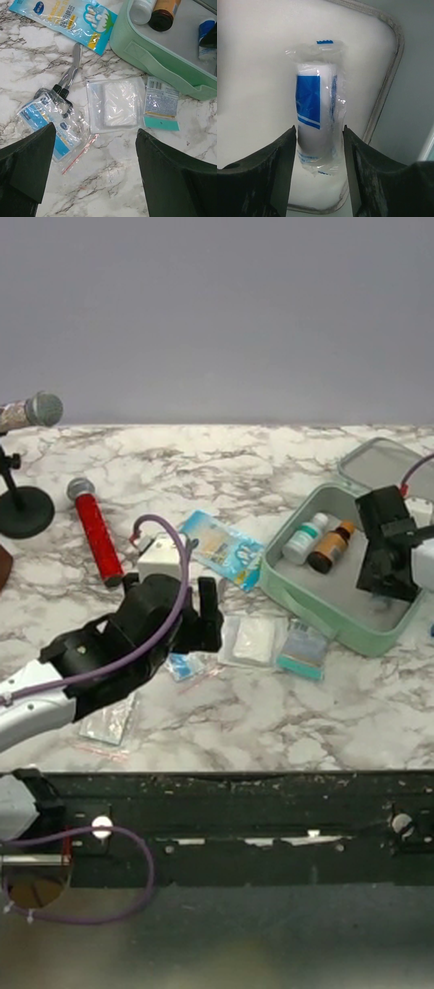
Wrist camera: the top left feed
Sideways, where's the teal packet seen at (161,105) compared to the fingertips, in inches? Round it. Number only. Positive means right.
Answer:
5
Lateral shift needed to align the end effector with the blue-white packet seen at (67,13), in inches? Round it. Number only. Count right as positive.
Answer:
-2
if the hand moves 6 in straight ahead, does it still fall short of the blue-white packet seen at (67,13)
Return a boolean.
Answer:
true
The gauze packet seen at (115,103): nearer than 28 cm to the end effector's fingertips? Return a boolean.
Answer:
true
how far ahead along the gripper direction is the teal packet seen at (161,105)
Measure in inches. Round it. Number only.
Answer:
5
